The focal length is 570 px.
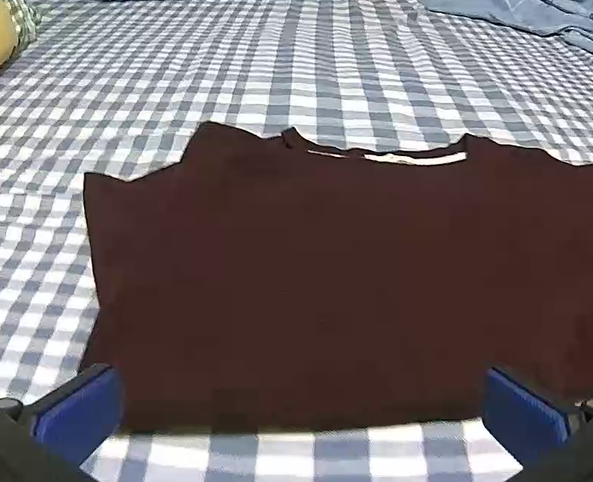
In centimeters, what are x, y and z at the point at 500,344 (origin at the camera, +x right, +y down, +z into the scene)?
(13.8, 7.0, 35.5)

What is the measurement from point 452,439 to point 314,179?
280mm

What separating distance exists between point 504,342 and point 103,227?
0.317 m

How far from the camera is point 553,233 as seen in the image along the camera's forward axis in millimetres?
469

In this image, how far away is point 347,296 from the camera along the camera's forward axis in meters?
0.396

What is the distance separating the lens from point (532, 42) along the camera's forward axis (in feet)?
3.375

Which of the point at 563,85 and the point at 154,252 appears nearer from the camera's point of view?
the point at 154,252

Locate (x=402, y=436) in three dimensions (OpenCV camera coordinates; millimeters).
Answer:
(63, 116, 315)

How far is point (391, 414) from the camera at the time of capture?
0.315 m

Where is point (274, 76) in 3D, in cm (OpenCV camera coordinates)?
(-3.0, -22.6, 75.0)

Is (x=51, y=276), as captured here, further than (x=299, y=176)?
No

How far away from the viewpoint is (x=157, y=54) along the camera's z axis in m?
0.811

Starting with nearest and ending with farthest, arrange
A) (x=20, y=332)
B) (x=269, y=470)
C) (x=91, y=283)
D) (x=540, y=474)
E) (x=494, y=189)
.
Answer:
(x=540, y=474) < (x=269, y=470) < (x=20, y=332) < (x=91, y=283) < (x=494, y=189)

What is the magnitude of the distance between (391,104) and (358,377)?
45.4 cm

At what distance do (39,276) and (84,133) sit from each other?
0.805 feet

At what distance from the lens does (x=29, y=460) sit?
73 mm

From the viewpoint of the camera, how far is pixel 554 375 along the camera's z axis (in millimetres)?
335

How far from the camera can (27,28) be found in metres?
0.844

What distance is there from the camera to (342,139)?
603 mm

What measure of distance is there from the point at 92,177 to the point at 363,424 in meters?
0.312

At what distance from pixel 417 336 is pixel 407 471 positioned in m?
0.096

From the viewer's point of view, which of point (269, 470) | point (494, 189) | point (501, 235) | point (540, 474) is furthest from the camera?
point (494, 189)

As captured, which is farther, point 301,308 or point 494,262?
point 494,262
